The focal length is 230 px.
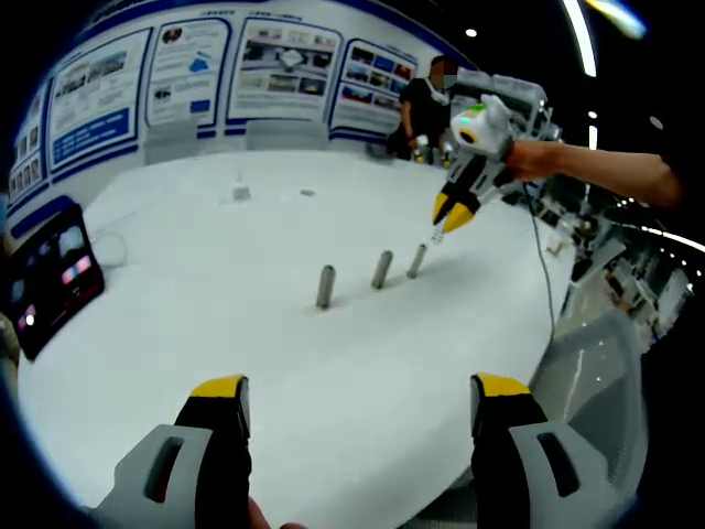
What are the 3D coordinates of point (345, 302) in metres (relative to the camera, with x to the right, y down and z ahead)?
(-0.014, 0.041, 0.292)

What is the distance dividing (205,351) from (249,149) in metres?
0.997

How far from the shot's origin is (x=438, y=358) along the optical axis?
0.811 feet

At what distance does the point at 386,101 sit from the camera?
2.114 m

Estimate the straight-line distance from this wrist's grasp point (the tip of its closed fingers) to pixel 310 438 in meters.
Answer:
0.099

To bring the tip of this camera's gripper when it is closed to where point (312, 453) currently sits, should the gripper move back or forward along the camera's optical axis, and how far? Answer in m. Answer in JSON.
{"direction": "forward", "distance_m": 0.029}

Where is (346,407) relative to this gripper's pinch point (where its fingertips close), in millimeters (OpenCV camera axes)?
(-12, 65, 70)

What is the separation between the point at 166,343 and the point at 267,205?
1.159 ft

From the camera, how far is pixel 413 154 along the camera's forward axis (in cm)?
141.4

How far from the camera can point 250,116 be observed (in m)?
1.570

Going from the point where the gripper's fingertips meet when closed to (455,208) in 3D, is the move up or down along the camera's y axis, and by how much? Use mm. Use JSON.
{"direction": "up", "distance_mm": 140}

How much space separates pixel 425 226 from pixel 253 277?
0.412 metres

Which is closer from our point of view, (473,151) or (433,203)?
(473,151)

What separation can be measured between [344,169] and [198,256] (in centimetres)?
67.7

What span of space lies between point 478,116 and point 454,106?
2.799 m

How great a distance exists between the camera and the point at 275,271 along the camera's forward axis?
12.14 inches

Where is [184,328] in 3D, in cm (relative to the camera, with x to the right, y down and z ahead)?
(-18.8, 6.5, 20.0)

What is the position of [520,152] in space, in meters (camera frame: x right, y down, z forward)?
(0.223, -0.159, 0.230)

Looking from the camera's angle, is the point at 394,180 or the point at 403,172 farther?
the point at 403,172

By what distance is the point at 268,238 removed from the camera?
1.201 ft

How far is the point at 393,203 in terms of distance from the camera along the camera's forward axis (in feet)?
2.051

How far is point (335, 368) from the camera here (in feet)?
0.708

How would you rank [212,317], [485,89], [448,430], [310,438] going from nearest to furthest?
[310,438] → [448,430] → [212,317] → [485,89]

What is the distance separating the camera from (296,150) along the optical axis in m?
0.999

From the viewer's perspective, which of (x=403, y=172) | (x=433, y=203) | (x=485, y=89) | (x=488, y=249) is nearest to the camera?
(x=488, y=249)

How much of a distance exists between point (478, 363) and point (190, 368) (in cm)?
32.5
